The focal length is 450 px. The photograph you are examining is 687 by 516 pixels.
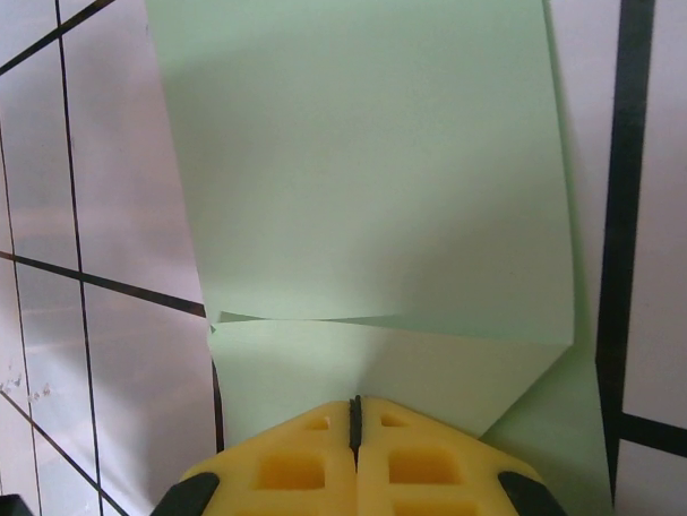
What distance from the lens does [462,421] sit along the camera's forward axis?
0.263 feet

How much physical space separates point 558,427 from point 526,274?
0.97 inches

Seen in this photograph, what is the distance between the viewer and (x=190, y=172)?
12.9 cm

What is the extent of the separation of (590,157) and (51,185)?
22.1cm

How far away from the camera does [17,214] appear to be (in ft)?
0.797

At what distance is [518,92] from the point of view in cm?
6.8

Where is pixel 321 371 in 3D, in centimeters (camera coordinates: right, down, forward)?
(-0.5, 2.6, 10.2)

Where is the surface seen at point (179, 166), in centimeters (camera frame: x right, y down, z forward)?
(-4.8, -2.7, 13.2)

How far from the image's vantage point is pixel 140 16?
0.452 ft

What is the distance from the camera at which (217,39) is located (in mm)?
114

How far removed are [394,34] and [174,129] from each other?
0.255ft

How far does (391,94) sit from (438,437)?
6.1 cm

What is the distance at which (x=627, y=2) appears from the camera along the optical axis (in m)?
0.058

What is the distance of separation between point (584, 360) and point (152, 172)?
0.430 ft

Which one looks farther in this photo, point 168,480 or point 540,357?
point 168,480

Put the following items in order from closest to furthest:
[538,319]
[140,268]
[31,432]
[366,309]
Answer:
[538,319] < [366,309] < [140,268] < [31,432]

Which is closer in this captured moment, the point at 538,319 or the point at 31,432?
the point at 538,319

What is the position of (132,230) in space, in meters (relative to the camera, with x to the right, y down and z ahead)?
(-0.073, -0.010, 0.156)

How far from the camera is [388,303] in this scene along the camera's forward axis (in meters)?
0.088

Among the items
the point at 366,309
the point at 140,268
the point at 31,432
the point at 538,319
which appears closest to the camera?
the point at 538,319

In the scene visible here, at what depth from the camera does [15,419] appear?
11.62 inches

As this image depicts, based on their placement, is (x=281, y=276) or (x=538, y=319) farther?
(x=281, y=276)

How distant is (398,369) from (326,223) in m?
0.034
